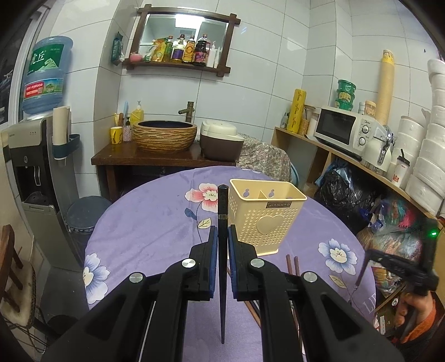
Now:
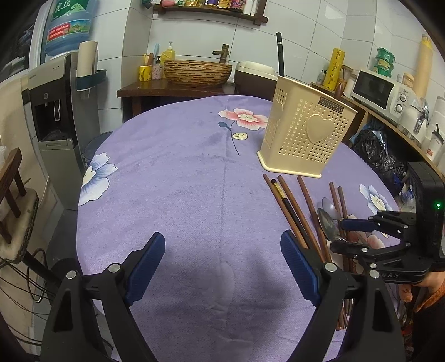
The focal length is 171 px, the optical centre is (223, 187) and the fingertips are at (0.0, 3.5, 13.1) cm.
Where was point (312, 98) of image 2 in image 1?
[259, 205]
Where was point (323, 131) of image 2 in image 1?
[273, 224]
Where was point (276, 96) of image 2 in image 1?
[229, 199]
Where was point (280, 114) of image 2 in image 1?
[233, 219]
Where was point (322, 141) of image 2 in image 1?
[273, 230]
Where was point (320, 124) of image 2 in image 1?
[269, 221]
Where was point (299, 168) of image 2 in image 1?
[256, 252]
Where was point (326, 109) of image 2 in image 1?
[274, 209]
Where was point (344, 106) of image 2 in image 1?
[291, 200]
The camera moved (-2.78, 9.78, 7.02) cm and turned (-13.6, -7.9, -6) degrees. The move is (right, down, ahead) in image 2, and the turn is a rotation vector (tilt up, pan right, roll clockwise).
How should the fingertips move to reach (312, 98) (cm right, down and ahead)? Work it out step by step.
Same point in image 1: (259, 205)
Lens distortion: too large to triangulate
Depth by eye ≈ 18.9 cm
Right of the camera ≈ 12.3 cm
Down from the camera ≈ -12.2 cm
Offset = (right, down, depth) − fingertips = (12.3, -12.2, 18.9) − (0.0, 3.5, 13.1) = (12.3, -15.7, 5.8) cm
If I closed now, would that point be between the fingertips? no
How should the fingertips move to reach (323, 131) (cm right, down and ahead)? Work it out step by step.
Same point in image 1: (273, 224)
Lens distortion: too large to triangulate
Depth by eye ≈ 22.6 cm
Right of the camera ≈ 15.7 cm
Down from the camera ≈ -8.8 cm
Offset = (right, down, depth) − fingertips = (15.7, -8.8, 22.6) − (0.0, 3.5, 13.1) = (15.7, -12.3, 9.5) cm
If I closed now, would that point be between the fingertips? no
